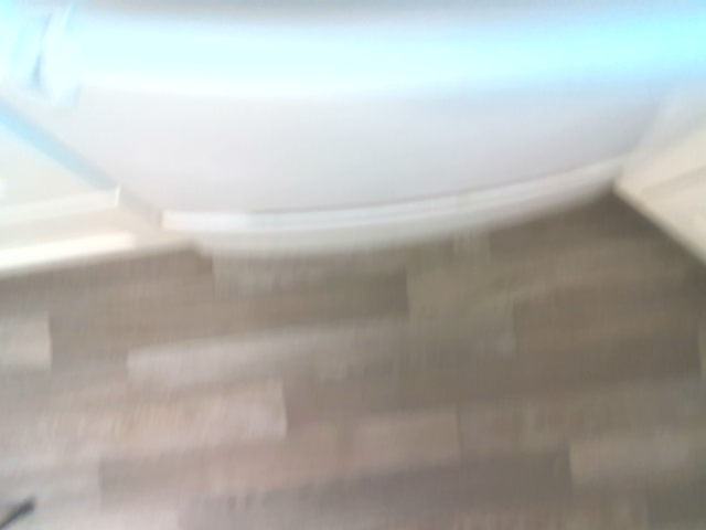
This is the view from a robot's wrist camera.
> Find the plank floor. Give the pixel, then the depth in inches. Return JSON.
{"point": [354, 398], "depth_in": 38.5}
